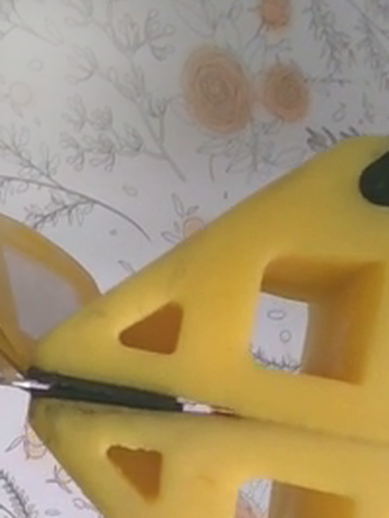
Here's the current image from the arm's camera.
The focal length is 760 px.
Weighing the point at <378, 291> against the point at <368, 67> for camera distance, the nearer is the point at <378, 291>.
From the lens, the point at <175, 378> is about 6.9 centimeters away.
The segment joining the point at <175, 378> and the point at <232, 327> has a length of 0.7 centimeters.
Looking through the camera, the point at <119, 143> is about 32.7 centimeters away.
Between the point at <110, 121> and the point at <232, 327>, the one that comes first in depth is the point at <232, 327>.
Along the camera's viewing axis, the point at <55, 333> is 7.5 centimeters out.
